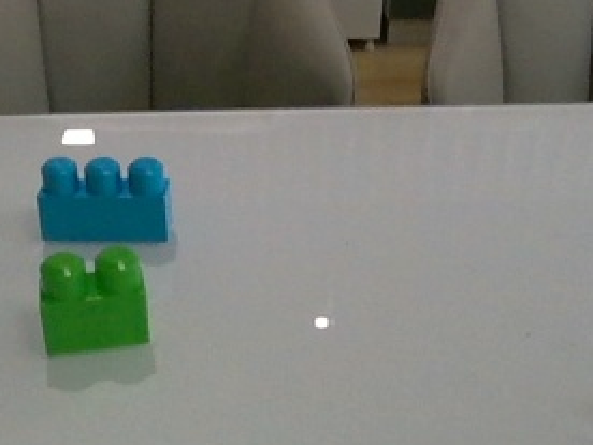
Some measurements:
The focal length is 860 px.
<question>camera distance: the spot at <469, 443> less than the spot at <112, 168>? Write 1 for yes and 0 for no.</question>
<answer>1</answer>
<question>Next, the distance between the spot at <435, 280> and the spot at <364, 198>. Say it as you would aloud.</question>
<answer>Thirteen centimetres</answer>
<question>The spot at <78, 379> and the spot at <553, 82>: which one is nearer to the camera?</question>
<answer>The spot at <78, 379></answer>
<question>From this vantage point, how far off is the spot at <364, 198>? Say it as you would aloud.</question>
<answer>Seventy-two centimetres</answer>
<question>How far apart, point to point, are the spot at <553, 82> and the spot at <112, 168>? Say it as you would aloud.</question>
<answer>Sixty-seven centimetres</answer>
<question>distance camera the spot at <435, 280>
Say it as you would aloud.</question>
<answer>Sixty-one centimetres</answer>
